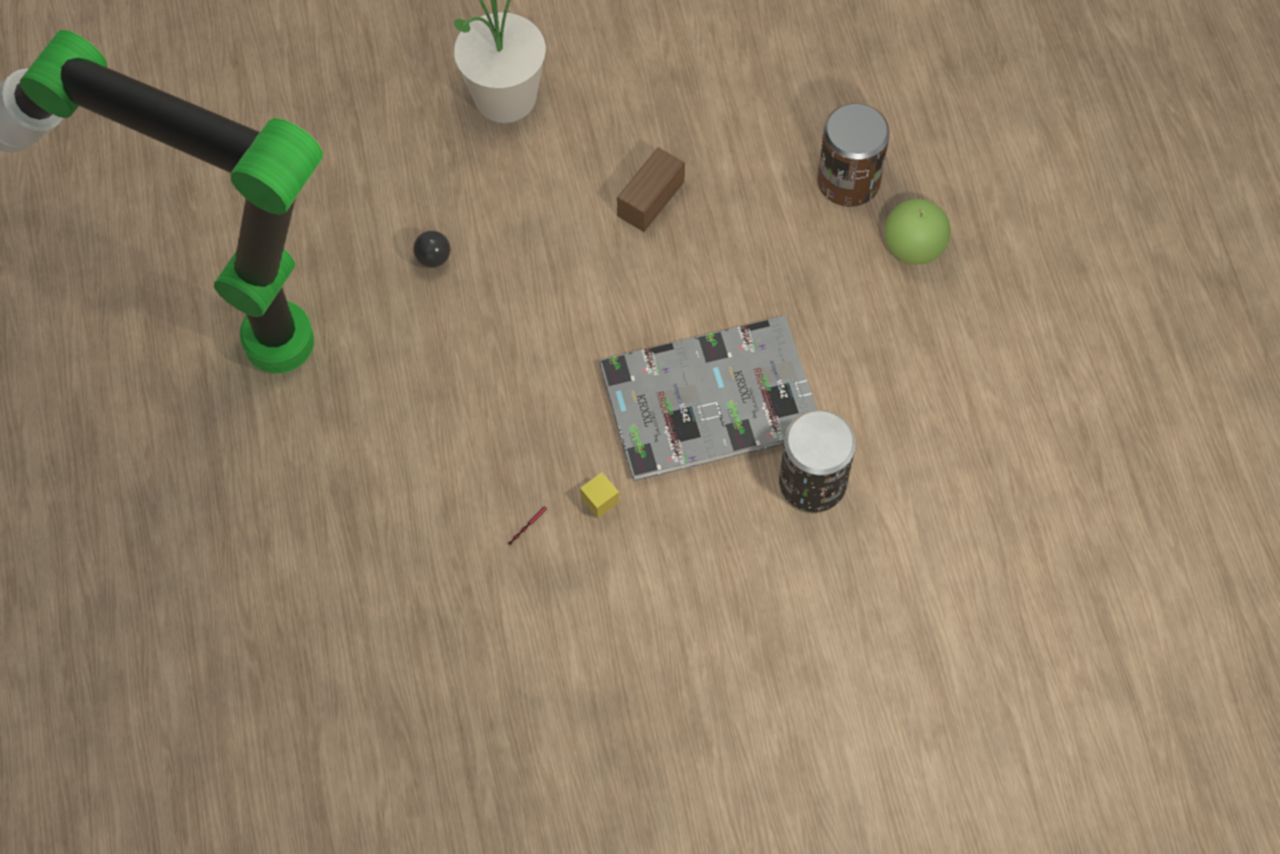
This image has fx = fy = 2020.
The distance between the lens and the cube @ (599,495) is 2.2m.
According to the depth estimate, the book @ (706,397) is 2.2m from the camera.
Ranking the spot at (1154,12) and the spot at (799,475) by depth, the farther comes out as the spot at (1154,12).
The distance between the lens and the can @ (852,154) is 2.2m.
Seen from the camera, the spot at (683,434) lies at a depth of 2.2m.
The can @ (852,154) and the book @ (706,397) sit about 0.3m from each other.
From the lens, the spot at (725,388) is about 2.2m away.
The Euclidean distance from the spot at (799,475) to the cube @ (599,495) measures 0.2m.
